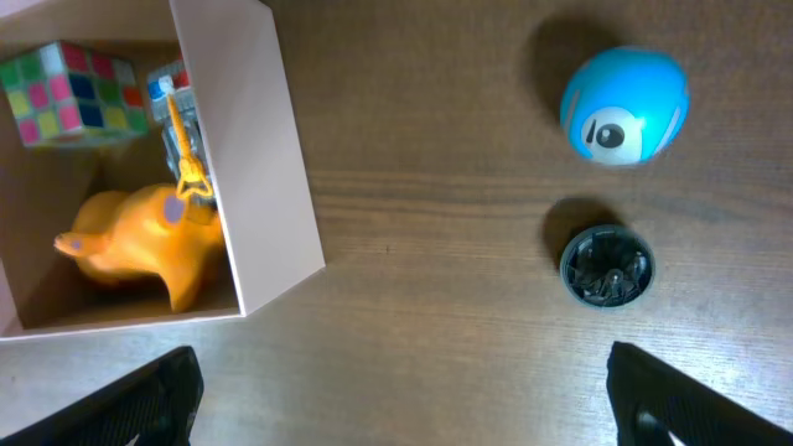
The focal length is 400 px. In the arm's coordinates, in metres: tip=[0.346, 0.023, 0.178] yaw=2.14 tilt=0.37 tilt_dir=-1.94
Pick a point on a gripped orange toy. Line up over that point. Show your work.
Gripped orange toy: pixel (146, 233)
Going straight down, the gripper lands at: (455, 236)
Error right in the image: about -0.171 m
Error up in the image: about 0.009 m
Image right, in the arm's axes = (cos(yaw), sin(yaw)) = (cos(2.14), sin(2.14)) = (-0.539, 0.842)
Image up, in the arm's axes = (-sin(yaw), cos(yaw)) = (-0.842, -0.539)
Move = error right * image right + error up * image up = -0.171 * (-0.539, 0.842) + 0.009 * (-0.842, -0.539) = (0.085, -0.149) m
Target = tip + move = (0.346, 0.023) + (0.085, -0.149) = (0.431, -0.126) m
Length of the move = sqrt(0.085^2 + (-0.149)^2) = 0.172 m
Already lined up (within 0.02 m)? 0.172 >= 0.02, so no
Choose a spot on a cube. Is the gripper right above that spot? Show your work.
Cube: pixel (70, 86)
Going straight down, the gripper lands at: (455, 236)
Error right in the image: about -0.248 m
Error up in the image: about 0.099 m
Image right, in the arm's axes = (cos(yaw), sin(yaw)) = (cos(2.14), sin(2.14)) = (-0.539, 0.842)
Image up, in the arm's axes = (-sin(yaw), cos(yaw)) = (-0.842, -0.539)
Move = error right * image right + error up * image up = -0.248 * (-0.539, 0.842) + 0.099 * (-0.842, -0.539) = (0.050, -0.262) m
Target = tip + move = (0.346, 0.023) + (0.050, -0.262) = (0.396, -0.239) m
Length of the move = sqrt(0.050^2 + (-0.262)^2) = 0.267 m
Lined up (within 0.02 m)? 0.267 >= 0.02, so no
